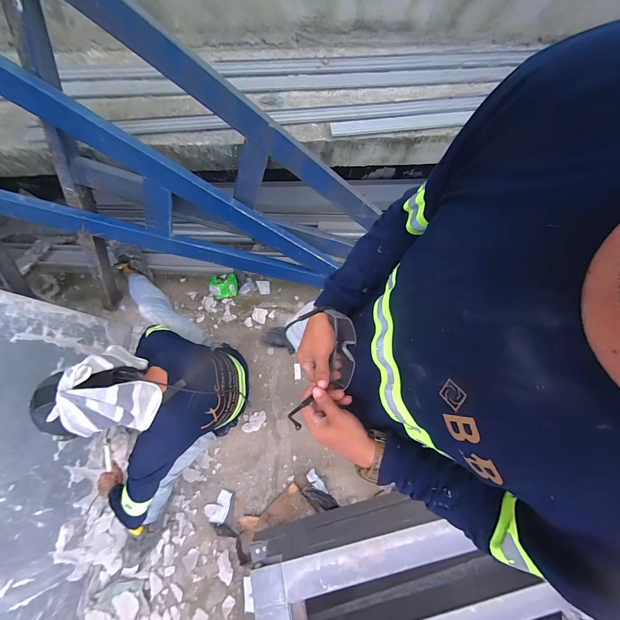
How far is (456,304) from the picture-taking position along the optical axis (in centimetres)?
22.9

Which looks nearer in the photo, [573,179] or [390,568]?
[573,179]

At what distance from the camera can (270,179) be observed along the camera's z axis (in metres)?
1.554

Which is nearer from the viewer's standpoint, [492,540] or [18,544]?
[492,540]

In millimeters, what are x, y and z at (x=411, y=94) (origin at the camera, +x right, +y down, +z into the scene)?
(357, -758, 1001)

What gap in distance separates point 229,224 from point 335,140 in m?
0.457

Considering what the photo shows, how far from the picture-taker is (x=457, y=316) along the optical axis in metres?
0.230

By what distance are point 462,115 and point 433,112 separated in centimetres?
9.3

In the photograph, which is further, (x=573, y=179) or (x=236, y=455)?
(x=236, y=455)

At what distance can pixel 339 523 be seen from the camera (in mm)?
836

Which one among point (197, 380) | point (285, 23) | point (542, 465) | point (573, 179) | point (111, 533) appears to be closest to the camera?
point (573, 179)

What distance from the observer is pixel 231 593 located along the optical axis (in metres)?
1.122

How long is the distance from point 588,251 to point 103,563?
5.437 ft

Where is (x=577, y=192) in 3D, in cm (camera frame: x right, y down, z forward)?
(16.0, -7.0, 17.1)

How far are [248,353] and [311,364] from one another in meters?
1.026

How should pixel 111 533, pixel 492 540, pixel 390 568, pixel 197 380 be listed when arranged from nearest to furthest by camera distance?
pixel 492 540, pixel 390 568, pixel 197 380, pixel 111 533

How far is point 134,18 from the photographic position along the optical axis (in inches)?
23.75

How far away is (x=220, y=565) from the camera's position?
1.152 metres

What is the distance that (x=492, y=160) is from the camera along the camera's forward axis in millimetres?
221

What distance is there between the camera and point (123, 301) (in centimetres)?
146.3

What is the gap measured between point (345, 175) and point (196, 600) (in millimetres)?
2035

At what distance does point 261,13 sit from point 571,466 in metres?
1.335

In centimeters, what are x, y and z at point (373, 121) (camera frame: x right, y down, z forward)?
(20.9, -62.2, 94.2)
